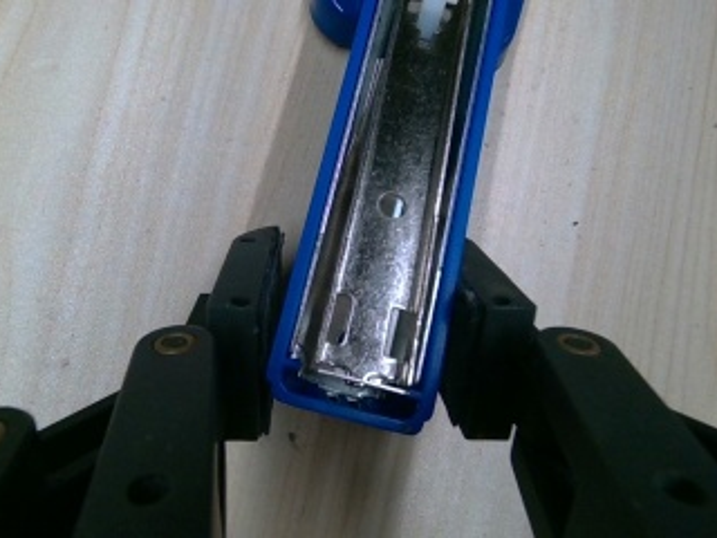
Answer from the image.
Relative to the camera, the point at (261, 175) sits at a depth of 11.4 centimeters.
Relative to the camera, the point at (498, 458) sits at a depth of 11.4 centimeters.
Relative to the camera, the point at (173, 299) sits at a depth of 10.7 centimeters.
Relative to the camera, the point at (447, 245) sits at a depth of 8.2 centimeters.
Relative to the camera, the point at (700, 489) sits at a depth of 5.1 centimeters.
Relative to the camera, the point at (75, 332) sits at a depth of 10.3 centimeters.
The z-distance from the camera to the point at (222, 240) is 11.1 centimeters.
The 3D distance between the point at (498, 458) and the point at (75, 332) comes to 10.0 centimeters.
